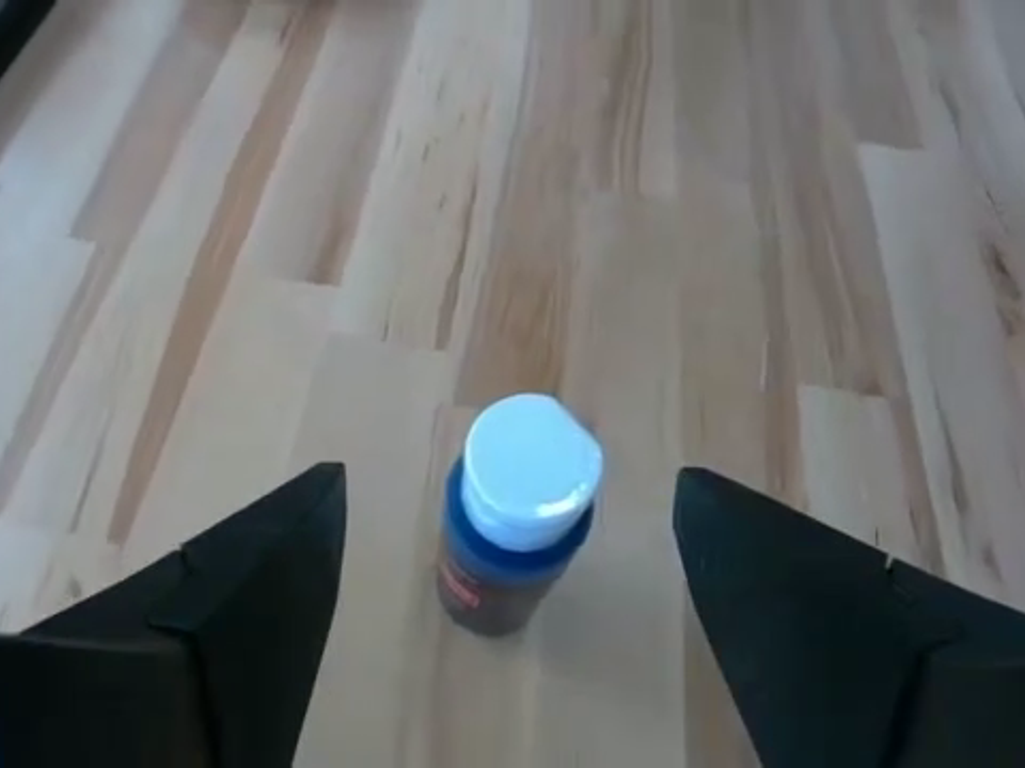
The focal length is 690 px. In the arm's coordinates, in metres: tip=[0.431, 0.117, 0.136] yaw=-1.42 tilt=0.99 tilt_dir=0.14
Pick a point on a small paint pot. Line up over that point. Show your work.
Small paint pot: pixel (511, 536)
Going straight down, the gripper lands at: (480, 689)
Gap right in the picture ≈ 0.002 m
Gap up in the picture ≈ 0.009 m
Picture right, in the arm's axes = (cos(yaw), sin(yaw)) = (cos(-1.42), sin(-1.42)) = (0.150, -0.989)
Picture up, in the arm's axes = (-sin(yaw), cos(yaw)) = (0.989, 0.150)
Move = gap right × picture right + gap up × picture up = 0.002 × (0.150, -0.989) + 0.009 × (0.989, 0.150) = (0.009, -0.001) m
Target = tip + move = (0.431, 0.117) + (0.009, -0.001) = (0.440, 0.116) m
Length of the move = √(0.009² + (-0.001)²) = 0.009 m
Lined up before moving (within 0.02 m)? 0.009 < 0.02, so yes
